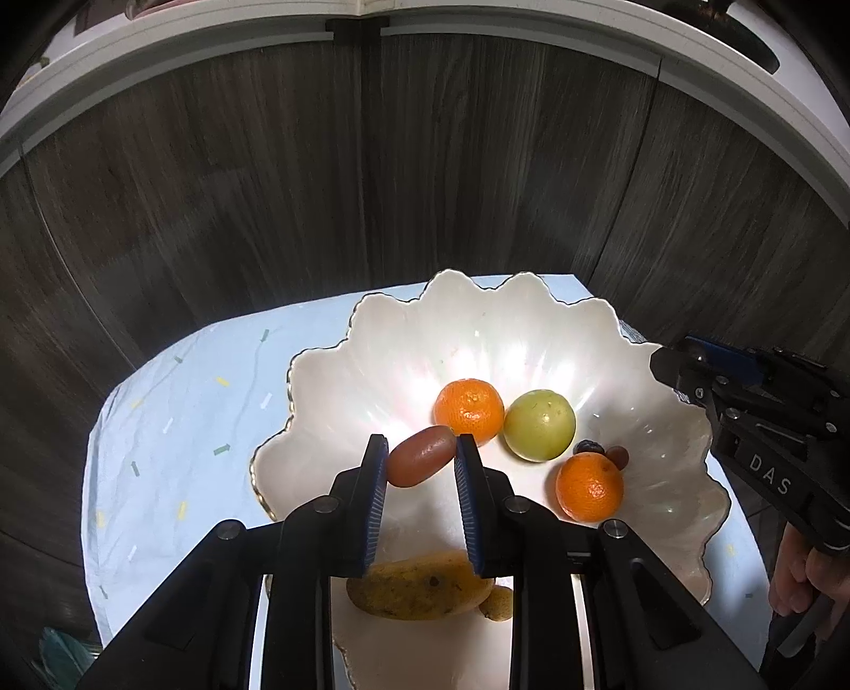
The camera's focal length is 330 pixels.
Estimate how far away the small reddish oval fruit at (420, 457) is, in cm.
11.5
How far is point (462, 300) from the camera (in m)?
0.235
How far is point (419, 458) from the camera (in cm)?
10.9
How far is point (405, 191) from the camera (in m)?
0.447
